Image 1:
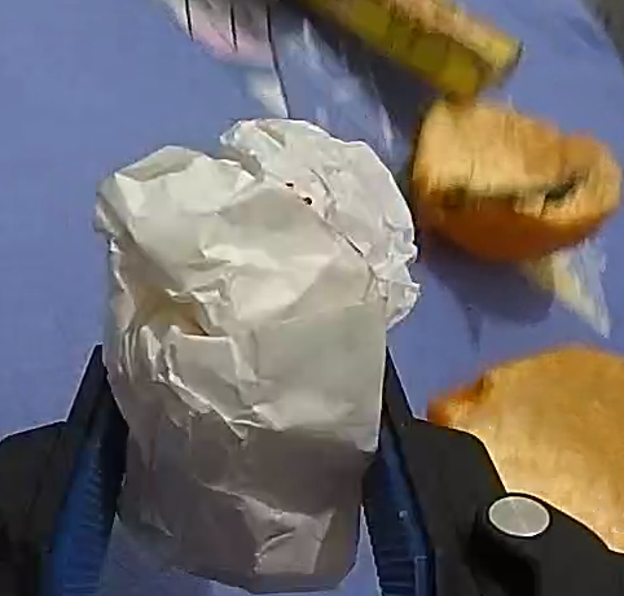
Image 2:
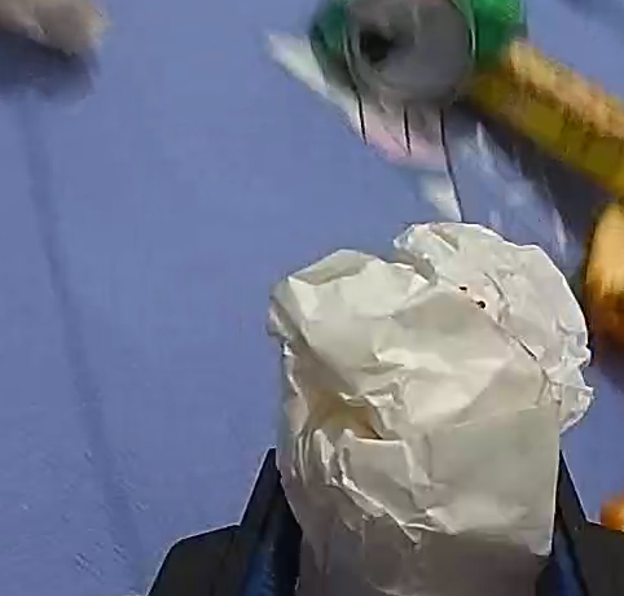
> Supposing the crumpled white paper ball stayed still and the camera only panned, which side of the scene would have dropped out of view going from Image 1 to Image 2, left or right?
right
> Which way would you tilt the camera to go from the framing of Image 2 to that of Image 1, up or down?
down
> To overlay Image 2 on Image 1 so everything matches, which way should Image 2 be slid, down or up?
up
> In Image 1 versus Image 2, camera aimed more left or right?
right
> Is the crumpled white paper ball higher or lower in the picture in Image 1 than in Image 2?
higher
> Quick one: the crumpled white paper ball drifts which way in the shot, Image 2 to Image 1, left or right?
left
